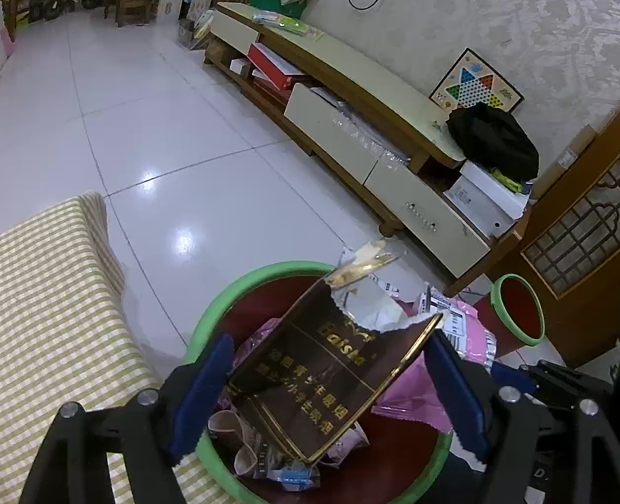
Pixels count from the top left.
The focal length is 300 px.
### what depth is the long low TV cabinet seen at [371, 108] at
~35.7 inches

### Where along the depth axis is point [161, 31], counting from the camera?
~68.2 inches

### Please compute the straight-line distance between the long low TV cabinet seen at [371, 108] and the black bag seen at [495, 143].
~16.2 inches

### Determine whether point [349, 238] or the black bag seen at [495, 143] is closer to the camera.
the black bag seen at [495, 143]

### Of the two, point [338, 398] and point [142, 361], which one is farther back?
point [142, 361]

